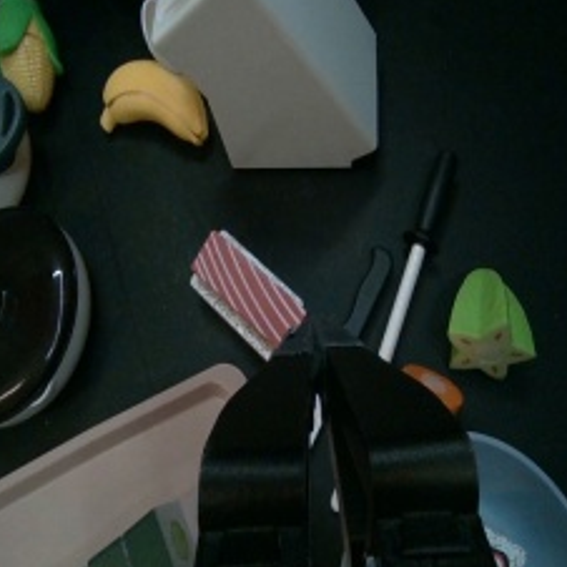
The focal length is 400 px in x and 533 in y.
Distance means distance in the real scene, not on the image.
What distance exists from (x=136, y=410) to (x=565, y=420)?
263 millimetres

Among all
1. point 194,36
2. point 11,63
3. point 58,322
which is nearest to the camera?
point 194,36

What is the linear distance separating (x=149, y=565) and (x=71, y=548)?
2.92 inches

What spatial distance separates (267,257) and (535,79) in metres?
0.220

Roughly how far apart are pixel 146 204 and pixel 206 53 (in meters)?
0.124

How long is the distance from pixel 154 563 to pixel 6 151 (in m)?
0.231

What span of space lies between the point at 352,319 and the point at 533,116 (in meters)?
0.173

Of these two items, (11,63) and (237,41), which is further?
(11,63)

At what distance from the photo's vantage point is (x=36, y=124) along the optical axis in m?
0.350

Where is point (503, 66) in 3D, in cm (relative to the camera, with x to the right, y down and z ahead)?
(16.4, -12.2, 29.0)

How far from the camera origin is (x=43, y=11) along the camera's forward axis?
15.19 inches

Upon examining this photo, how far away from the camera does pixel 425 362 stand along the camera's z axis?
24.5cm

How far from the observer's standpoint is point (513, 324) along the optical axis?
0.217 meters

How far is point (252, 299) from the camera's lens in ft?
0.818

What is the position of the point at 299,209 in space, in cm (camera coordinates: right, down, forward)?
(1.2, -4.0, 28.6)

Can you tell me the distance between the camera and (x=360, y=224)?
0.903ft

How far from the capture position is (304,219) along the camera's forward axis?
28.3 cm

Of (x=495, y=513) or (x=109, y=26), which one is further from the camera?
(x=109, y=26)

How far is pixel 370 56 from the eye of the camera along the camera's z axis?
277 millimetres

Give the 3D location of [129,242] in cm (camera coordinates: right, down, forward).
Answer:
(-11.7, -2.4, 30.2)

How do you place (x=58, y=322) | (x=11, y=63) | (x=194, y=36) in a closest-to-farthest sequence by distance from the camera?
(x=194, y=36)
(x=58, y=322)
(x=11, y=63)

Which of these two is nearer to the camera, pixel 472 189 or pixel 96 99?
pixel 472 189

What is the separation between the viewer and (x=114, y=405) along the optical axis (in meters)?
0.269
